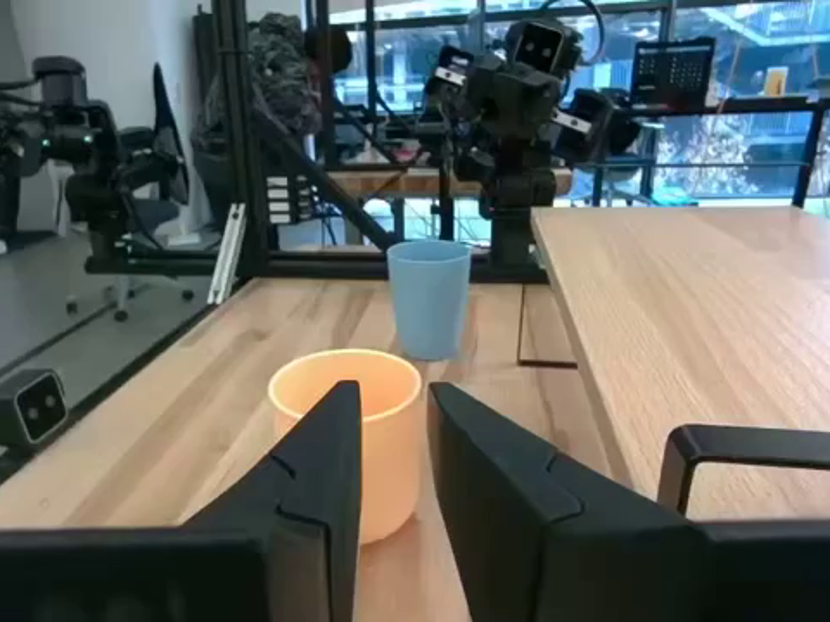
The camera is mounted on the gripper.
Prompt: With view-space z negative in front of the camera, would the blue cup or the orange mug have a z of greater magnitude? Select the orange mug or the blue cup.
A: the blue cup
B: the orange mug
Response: A

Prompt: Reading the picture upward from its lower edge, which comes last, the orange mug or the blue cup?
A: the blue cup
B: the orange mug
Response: A

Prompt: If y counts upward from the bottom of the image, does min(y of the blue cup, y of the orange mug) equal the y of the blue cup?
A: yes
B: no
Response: B

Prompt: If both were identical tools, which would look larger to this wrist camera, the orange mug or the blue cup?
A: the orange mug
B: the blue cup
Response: A

